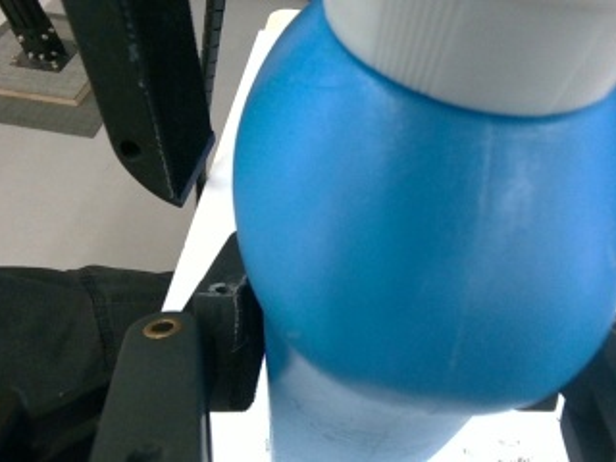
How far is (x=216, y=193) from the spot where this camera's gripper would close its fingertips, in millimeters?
257

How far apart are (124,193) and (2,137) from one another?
46.0 cm

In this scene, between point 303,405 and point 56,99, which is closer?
point 303,405

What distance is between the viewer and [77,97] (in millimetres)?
1370

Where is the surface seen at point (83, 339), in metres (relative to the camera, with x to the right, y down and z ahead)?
(-0.199, 0.097, 0.380)

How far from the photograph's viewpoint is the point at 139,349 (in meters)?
0.067

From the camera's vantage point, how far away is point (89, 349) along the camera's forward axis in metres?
0.378

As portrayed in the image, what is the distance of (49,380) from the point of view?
0.362 meters

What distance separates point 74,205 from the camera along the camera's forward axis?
1153 millimetres

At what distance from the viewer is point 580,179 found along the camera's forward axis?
43 millimetres

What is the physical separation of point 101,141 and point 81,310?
105.0 cm

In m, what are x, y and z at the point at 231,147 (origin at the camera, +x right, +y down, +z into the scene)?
(-0.068, -0.075, 0.379)

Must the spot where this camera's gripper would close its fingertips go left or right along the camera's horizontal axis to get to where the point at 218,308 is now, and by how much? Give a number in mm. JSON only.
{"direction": "left", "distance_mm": 30}

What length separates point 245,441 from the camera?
0.247 meters

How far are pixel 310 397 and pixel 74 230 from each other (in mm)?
1206

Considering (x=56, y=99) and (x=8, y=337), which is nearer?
(x=8, y=337)

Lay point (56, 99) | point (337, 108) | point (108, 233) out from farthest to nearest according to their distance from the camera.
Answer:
1. point (56, 99)
2. point (108, 233)
3. point (337, 108)

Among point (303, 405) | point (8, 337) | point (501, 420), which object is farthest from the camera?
point (8, 337)

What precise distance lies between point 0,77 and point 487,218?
5.824 feet

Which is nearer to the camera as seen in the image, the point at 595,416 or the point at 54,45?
the point at 595,416

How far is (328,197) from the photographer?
0.158ft

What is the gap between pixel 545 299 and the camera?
0.047m

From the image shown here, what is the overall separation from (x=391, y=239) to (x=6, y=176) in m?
1.449

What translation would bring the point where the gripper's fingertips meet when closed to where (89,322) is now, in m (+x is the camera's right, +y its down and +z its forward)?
(-0.212, 0.077, 0.276)

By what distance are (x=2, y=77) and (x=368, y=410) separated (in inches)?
69.26

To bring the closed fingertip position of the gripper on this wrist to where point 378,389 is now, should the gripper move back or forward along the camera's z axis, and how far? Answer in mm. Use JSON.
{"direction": "back", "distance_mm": 57}

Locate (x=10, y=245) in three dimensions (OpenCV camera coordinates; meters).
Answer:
(-0.752, 0.037, 1.087)
